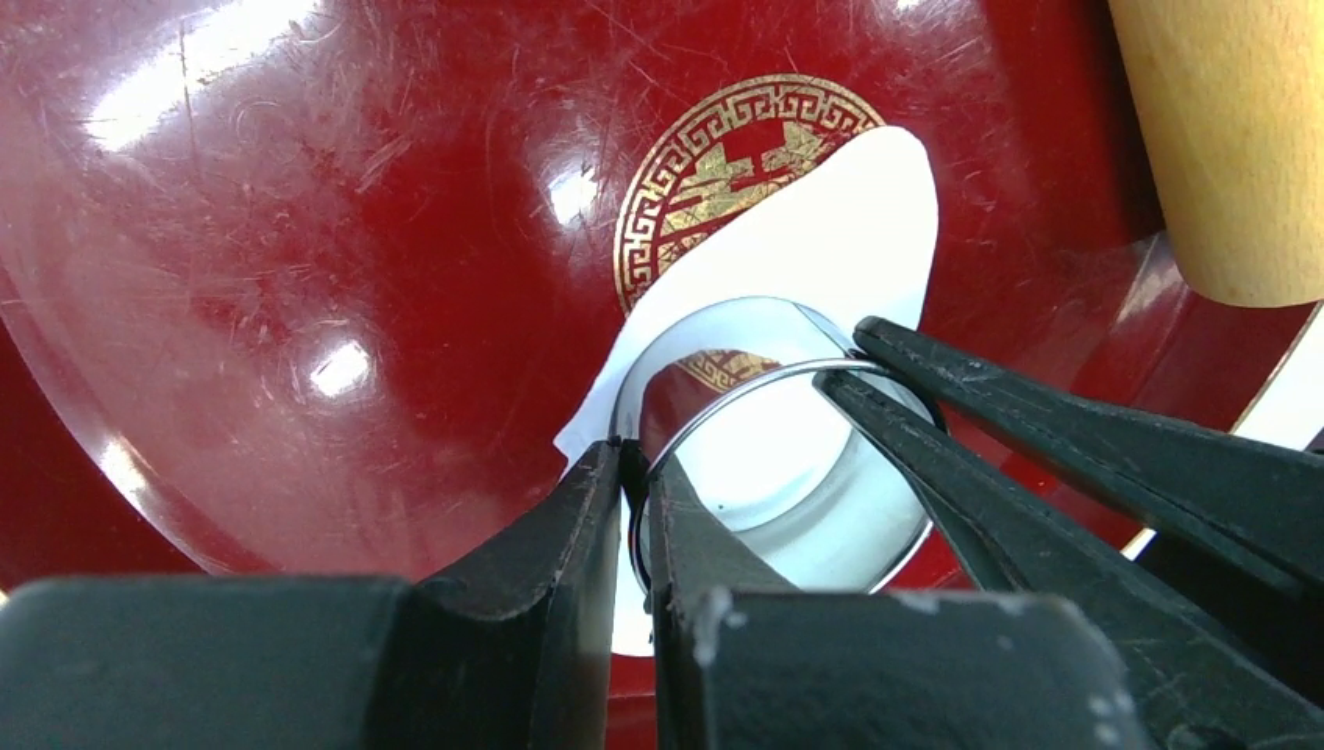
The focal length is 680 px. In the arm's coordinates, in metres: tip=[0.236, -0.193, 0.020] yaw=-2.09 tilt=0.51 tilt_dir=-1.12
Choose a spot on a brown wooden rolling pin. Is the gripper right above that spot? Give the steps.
Brown wooden rolling pin: pixel (1224, 55)
Going straight down, the gripper lands at: (619, 429)
Offset right in the picture ≈ 0.110 m
Offset up in the picture ≈ 0.081 m
Picture right, in the arm's axes = (cos(yaw), sin(yaw)) = (cos(-2.09), sin(-2.09)) = (-0.496, -0.868)
Picture up, in the arm's axes = (-sin(yaw), cos(yaw)) = (0.868, -0.496)
Move = offset right * picture right + offset up * picture up = 0.110 * (-0.496, -0.868) + 0.081 * (0.868, -0.496) = (0.016, -0.136) m
New position = tip + move = (0.236, -0.193) + (0.016, -0.136) = (0.252, -0.329) m
Distance to move = sqrt(0.016^2 + (-0.136)^2) = 0.137 m
Lined up (within 0.02 m)? 0.137 >= 0.02, so no
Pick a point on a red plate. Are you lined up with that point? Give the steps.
Red plate: pixel (323, 269)
Going straight down, the gripper lands at: (619, 429)
Offset right in the picture ≈ -0.056 m
Offset up in the picture ≈ 0.044 m
Picture right, in the arm's axes = (cos(yaw), sin(yaw)) = (cos(-2.09), sin(-2.09)) = (-0.496, -0.868)
Picture up, in the arm's axes = (-sin(yaw), cos(yaw)) = (0.868, -0.496)
Move = offset right * picture right + offset up * picture up = -0.056 * (-0.496, -0.868) + 0.044 * (0.868, -0.496) = (0.066, 0.027) m
New position = tip + move = (0.236, -0.193) + (0.066, 0.027) = (0.302, -0.166) m
Distance to move = sqrt(0.066^2 + 0.027^2) = 0.071 m
Lined up (within 0.02 m)? 0.071 >= 0.02, so no
